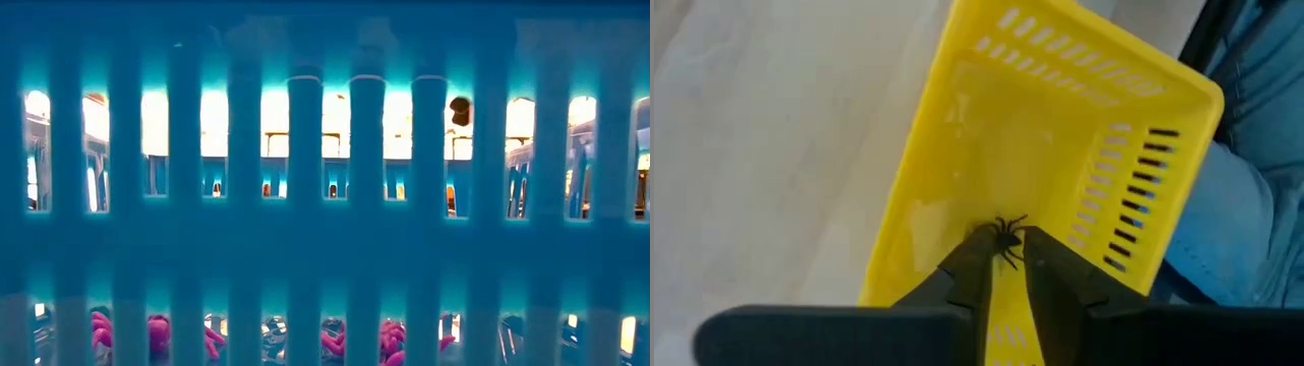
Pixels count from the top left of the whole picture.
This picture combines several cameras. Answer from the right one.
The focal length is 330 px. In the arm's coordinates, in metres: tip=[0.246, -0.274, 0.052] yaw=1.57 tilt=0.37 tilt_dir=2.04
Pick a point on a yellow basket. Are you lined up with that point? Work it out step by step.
Yellow basket: pixel (1062, 133)
Going straight down, the gripper lands at: (963, 203)
Error right in the picture ≈ 0.053 m
Error up in the picture ≈ 0.034 m
Picture right, in the arm's axes = (cos(yaw), sin(yaw)) = (cos(1.57), sin(1.57)) = (0.001, 1.000)
Picture up, in the arm's axes = (-sin(yaw), cos(yaw)) = (-1.000, 0.001)
Move = error right * picture right + error up * picture up = 0.053 * (0.001, 1.000) + 0.034 * (-1.000, 0.001) = (-0.034, 0.053) m
New position = tip + move = (0.246, -0.274) + (-0.034, 0.053) = (0.212, -0.221) m
Distance to move = sqrt((-0.034)^2 + 0.053^2) = 0.063 m
Lined up (within 0.02 m)? 0.063 >= 0.02, so no
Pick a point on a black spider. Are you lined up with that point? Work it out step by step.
Black spider: pixel (1007, 236)
Going straight down, the gripper lands at: (963, 203)
Error right in the picture ≈ 0.024 m
Error up in the picture ≈ -0.020 m
Picture right, in the arm's axes = (cos(yaw), sin(yaw)) = (cos(1.57), sin(1.57)) = (0.001, 1.000)
Picture up, in the arm's axes = (-sin(yaw), cos(yaw)) = (-1.000, 0.001)
Move = error right * picture right + error up * picture up = 0.024 * (0.001, 1.000) + (-0.020) * (-1.000, 0.001) = (0.020, 0.024) m
New position = tip + move = (0.246, -0.274) + (0.020, 0.024) = (0.266, -0.250) m
Distance to move = sqrt(0.020^2 + 0.024^2) = 0.031 m
Lined up (within 0.02 m)? 0.031 >= 0.02, so no
